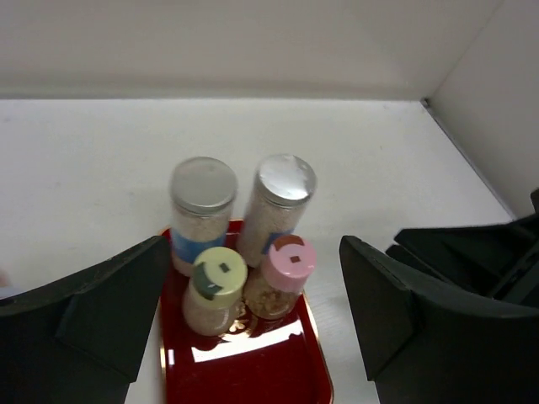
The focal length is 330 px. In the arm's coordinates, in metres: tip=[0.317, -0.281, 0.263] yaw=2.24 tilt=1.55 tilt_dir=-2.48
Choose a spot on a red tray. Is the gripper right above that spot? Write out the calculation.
Red tray: at (263, 362)
Going straight down, the gripper lands at: (201, 365)
Error right in the image ≈ 0.066 m
Error up in the image ≈ 0.006 m
Image right, in the arm's axes = (cos(yaw), sin(yaw)) = (cos(2.24), sin(2.24)) = (-0.620, 0.784)
Image up, in the arm's axes = (-sin(yaw), cos(yaw)) = (-0.784, -0.620)
Move = error right × image right + error up × image up = 0.066 × (-0.620, 0.784) + 0.006 × (-0.784, -0.620) = (-0.046, 0.048) m
Goal = tip + move = (0.317, -0.281) + (-0.046, 0.048) = (0.271, -0.233) m
Distance to move = √((-0.046)² + 0.048²) = 0.066 m
Lined up (within 0.02 m)? 0.066 ≥ 0.02, so no
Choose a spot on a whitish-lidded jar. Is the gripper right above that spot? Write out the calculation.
Whitish-lidded jar: at (203, 181)
Going straight down, the gripper lands at: (201, 365)
Error right in the image ≈ -0.026 m
Error up in the image ≈ 0.115 m
Image right, in the arm's axes = (cos(yaw), sin(yaw)) = (cos(2.24), sin(2.24)) = (-0.620, 0.784)
Image up, in the arm's axes = (-sin(yaw), cos(yaw)) = (-0.784, -0.620)
Move = error right × image right + error up × image up = -0.026 × (-0.620, 0.784) + 0.115 × (-0.784, -0.620) = (-0.074, -0.092) m
Goal = tip + move = (0.317, -0.281) + (-0.074, -0.092) = (0.243, -0.373) m
Distance to move = √((-0.074)² + (-0.092)²) = 0.118 m
Lined up (within 0.02 m)? 0.118 ≥ 0.02, so no
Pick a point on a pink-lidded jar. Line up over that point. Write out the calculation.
Pink-lidded jar: at (274, 286)
Going straight down, the gripper lands at: (201, 365)
Error right in the image ≈ 0.057 m
Error up in the image ≈ 0.058 m
Image right, in the arm's axes = (cos(yaw), sin(yaw)) = (cos(2.24), sin(2.24)) = (-0.620, 0.784)
Image up, in the arm's axes = (-sin(yaw), cos(yaw)) = (-0.784, -0.620)
Move = error right × image right + error up × image up = 0.057 × (-0.620, 0.784) + 0.058 × (-0.784, -0.620) = (-0.081, 0.009) m
Goal = tip + move = (0.317, -0.281) + (-0.081, 0.009) = (0.236, -0.272) m
Distance to move = √((-0.081)² + 0.009²) = 0.081 m
Lined up already (within 0.02 m)? 0.081 ≥ 0.02, so no
